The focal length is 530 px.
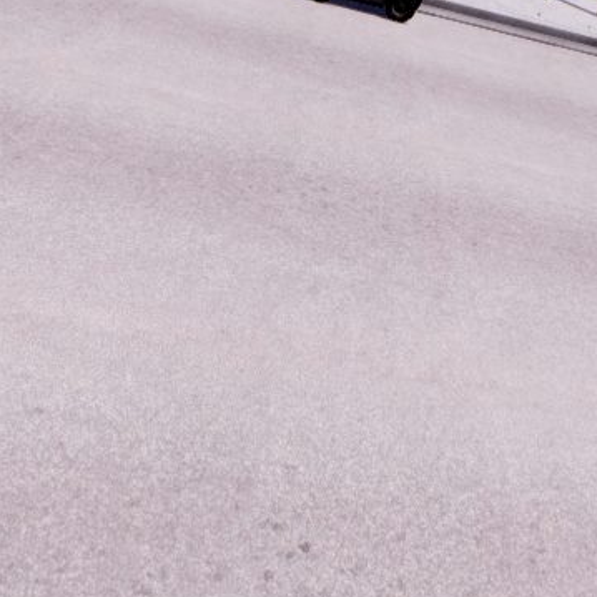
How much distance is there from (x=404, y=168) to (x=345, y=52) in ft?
10.9

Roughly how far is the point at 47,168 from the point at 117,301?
6.28 feet

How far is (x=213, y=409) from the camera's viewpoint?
13.6 feet

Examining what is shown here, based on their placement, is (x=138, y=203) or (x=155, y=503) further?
(x=138, y=203)

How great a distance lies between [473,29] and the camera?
10.8m

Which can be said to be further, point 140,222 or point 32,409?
point 140,222

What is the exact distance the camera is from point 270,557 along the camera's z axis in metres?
3.61

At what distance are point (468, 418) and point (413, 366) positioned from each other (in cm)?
60

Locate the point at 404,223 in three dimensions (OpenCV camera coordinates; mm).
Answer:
(1228, -888, 5967)

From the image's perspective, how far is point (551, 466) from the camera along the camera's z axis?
14.3ft

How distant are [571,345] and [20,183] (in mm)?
5635

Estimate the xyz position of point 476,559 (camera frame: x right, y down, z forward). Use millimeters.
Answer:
(1213, 1716, 3816)

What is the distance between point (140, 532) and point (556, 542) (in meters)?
2.84

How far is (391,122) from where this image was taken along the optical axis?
24.3 ft

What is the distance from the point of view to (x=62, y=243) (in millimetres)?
4883

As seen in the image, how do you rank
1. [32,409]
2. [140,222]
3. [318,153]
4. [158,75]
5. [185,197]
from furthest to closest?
[158,75], [318,153], [185,197], [140,222], [32,409]

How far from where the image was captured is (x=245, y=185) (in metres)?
5.88

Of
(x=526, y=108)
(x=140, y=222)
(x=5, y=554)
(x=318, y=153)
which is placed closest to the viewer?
(x=5, y=554)

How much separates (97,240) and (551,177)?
6.06 meters

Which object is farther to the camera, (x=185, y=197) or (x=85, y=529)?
(x=185, y=197)

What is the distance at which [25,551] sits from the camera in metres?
3.41

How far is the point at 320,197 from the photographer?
599cm

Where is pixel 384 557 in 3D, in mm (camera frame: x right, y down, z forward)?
(578, 1644, 3723)
